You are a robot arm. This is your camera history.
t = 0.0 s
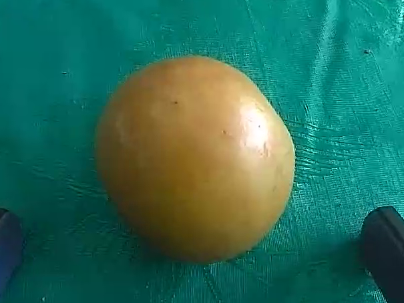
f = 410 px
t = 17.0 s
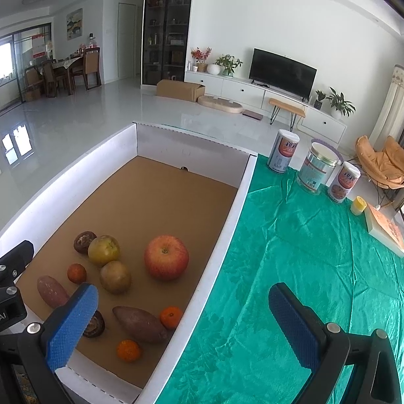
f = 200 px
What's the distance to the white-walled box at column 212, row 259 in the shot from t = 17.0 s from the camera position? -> 22.3 centimeters
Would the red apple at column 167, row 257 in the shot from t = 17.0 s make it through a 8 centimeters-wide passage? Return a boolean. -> True
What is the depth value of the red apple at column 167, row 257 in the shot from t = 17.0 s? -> 27.2 centimeters
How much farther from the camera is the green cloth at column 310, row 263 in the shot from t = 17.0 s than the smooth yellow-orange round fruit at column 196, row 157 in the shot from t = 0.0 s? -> 26.1 centimeters
